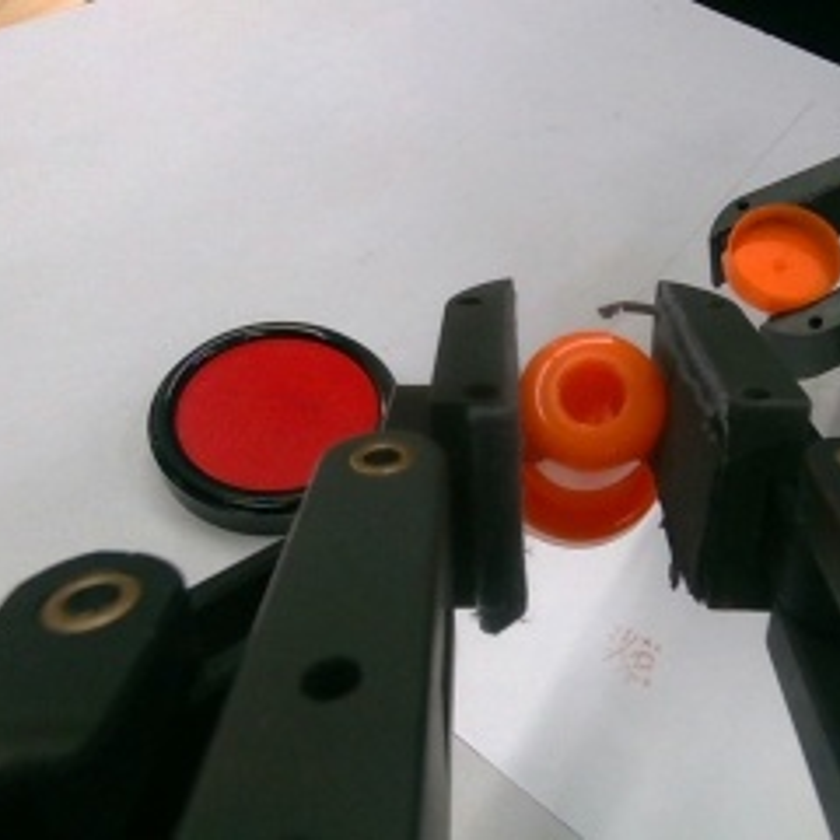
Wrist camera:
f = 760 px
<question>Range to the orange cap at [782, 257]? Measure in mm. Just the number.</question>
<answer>178</answer>
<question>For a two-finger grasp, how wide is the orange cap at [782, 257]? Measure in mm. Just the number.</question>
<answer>27</answer>
